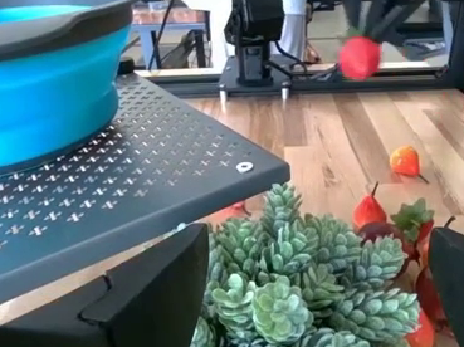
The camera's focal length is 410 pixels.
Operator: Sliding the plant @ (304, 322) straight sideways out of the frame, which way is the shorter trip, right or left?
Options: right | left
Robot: right
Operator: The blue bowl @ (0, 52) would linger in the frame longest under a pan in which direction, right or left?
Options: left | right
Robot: left
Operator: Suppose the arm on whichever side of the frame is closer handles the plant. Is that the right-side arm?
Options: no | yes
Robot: yes
